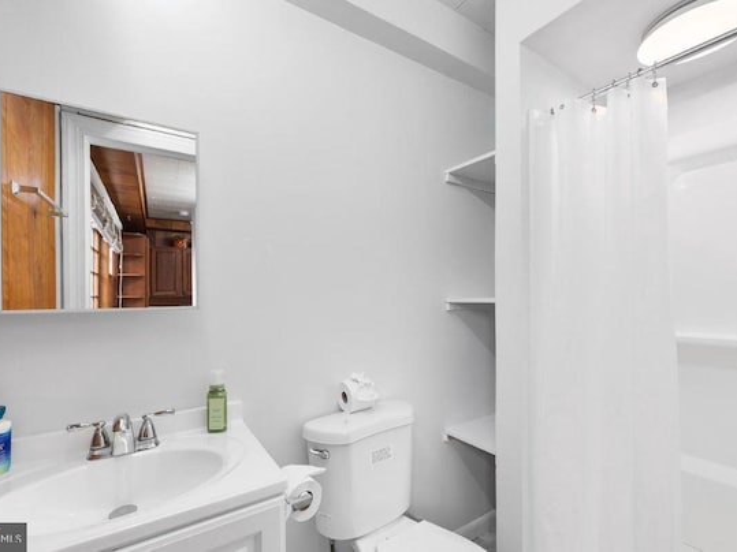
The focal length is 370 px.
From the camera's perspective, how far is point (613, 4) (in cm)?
119

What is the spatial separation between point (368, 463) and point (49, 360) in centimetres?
106

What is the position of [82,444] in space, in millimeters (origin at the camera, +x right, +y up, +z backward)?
(-803, -475, -1055)

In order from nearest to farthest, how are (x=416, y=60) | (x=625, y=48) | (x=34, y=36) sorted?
(x=34, y=36) → (x=625, y=48) → (x=416, y=60)

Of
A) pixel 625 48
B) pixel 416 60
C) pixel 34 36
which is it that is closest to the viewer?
pixel 34 36

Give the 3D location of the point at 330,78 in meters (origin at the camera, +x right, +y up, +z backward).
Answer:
(-0.16, 0.83, -1.56)

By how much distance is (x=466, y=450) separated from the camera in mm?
1957

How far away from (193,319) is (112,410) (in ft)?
1.10

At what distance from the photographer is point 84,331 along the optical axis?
1.08 m

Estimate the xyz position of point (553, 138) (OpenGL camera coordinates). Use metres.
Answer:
(0.64, 0.48, -1.27)

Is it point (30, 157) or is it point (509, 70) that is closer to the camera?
point (30, 157)

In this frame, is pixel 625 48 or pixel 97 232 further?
pixel 625 48

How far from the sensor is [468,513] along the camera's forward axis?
1947mm

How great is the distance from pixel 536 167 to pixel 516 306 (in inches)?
20.2

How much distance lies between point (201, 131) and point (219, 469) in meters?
1.06

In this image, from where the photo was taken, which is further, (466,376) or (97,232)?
(466,376)

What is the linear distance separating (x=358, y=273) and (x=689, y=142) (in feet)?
5.20

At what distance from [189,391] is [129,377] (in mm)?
178

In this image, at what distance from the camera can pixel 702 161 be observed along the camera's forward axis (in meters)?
1.60

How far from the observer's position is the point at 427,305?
1.84 meters

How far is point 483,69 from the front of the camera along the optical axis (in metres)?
1.91

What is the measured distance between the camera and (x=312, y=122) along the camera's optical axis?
151 centimetres

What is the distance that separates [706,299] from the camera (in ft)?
5.21
